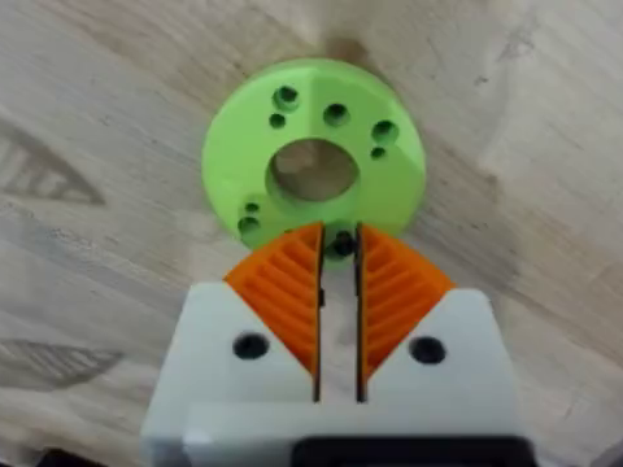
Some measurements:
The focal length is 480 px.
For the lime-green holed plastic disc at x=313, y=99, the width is 8.8 cm.
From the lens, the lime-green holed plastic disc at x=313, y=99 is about 18.2 cm away.
